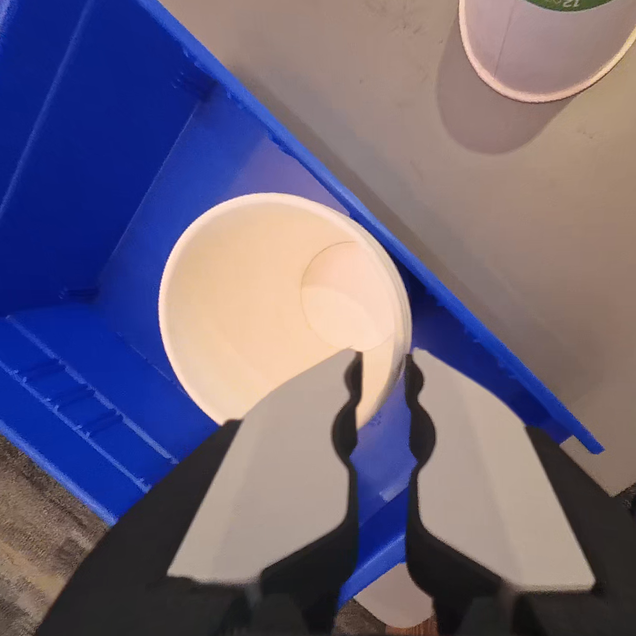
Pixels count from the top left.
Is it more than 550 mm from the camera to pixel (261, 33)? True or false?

False

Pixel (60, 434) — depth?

Approx. 254 mm

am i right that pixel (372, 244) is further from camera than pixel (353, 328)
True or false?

False

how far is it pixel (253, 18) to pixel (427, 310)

Approx. 185 mm

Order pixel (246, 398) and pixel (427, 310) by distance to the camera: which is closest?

Pixel (246, 398)

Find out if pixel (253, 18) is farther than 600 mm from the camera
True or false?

False

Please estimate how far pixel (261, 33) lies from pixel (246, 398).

Approx. 209 mm

